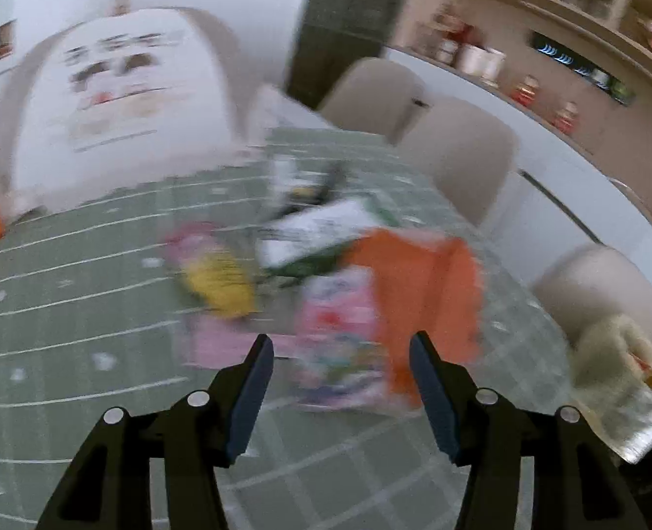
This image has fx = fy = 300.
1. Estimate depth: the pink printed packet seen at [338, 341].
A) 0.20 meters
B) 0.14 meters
A) 0.20 meters
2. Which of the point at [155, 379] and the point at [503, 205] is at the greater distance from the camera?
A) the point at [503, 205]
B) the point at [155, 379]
A) the point at [503, 205]
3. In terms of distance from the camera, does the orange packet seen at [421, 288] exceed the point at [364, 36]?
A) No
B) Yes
A) No
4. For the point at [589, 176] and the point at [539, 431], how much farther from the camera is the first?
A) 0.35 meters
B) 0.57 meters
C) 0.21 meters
B) 0.57 meters
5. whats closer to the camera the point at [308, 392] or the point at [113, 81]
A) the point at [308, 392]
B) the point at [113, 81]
A) the point at [308, 392]
